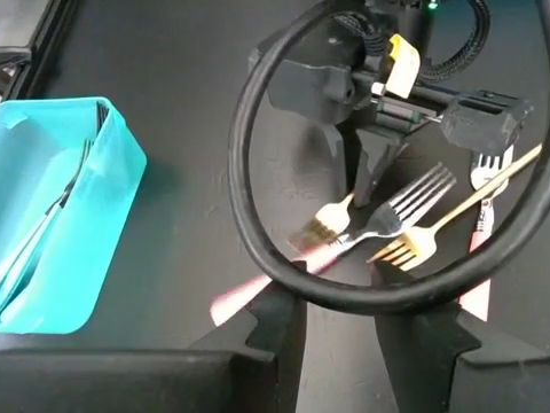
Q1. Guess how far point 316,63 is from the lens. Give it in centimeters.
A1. Close to 18.5 centimeters.

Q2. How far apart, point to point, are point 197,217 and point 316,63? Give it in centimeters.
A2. Around 17.7 centimeters.

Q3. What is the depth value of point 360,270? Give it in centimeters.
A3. Approximately 25.8 centimeters.

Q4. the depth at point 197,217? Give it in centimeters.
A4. Somewhere near 31.7 centimeters.

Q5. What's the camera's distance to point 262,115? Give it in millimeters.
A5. Estimated at 348 millimeters.

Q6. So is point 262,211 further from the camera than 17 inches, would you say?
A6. nope

